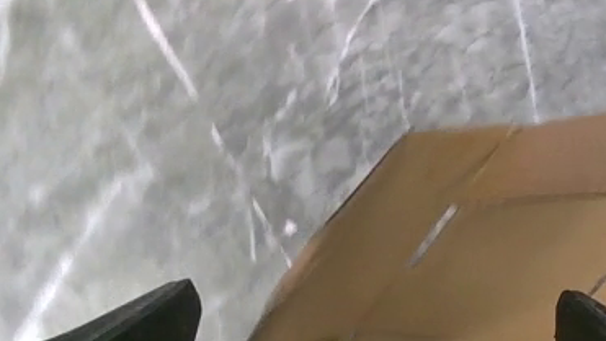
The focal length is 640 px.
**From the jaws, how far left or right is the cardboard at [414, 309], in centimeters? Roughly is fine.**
Something like 1 cm right.

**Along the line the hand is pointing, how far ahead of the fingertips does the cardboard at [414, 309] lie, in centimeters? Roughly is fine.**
Looks like 7 cm.

